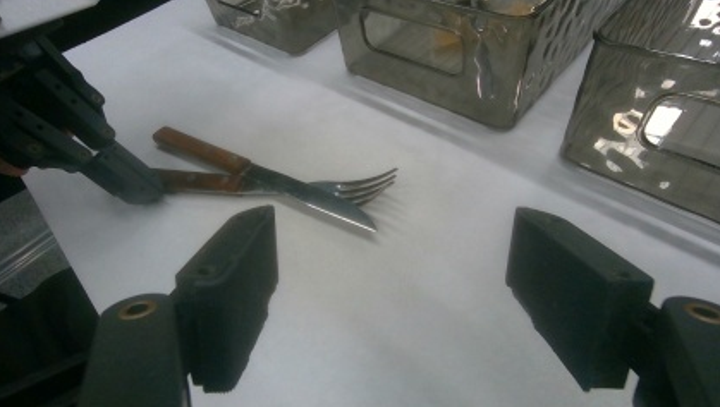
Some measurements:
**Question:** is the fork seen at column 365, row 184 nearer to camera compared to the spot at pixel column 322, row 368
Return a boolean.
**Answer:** False

